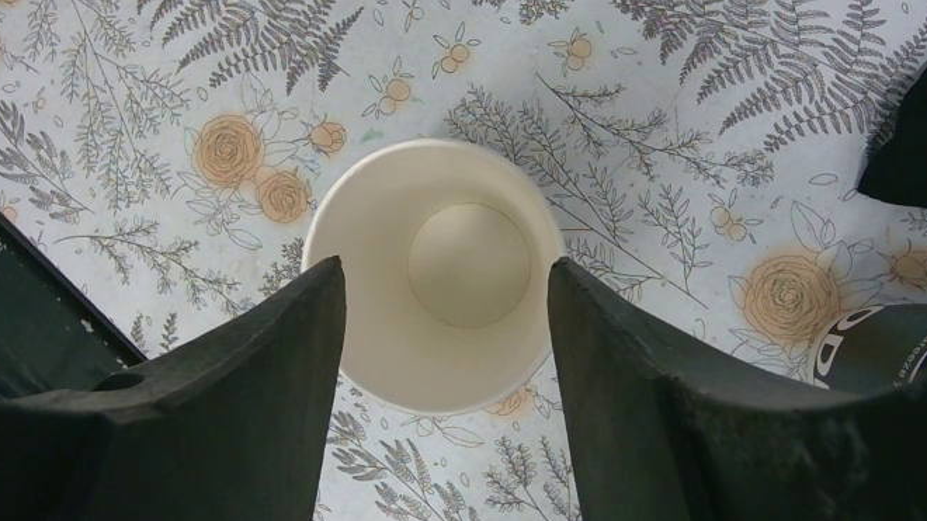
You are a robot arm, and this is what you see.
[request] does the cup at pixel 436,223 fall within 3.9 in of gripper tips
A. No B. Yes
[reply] A
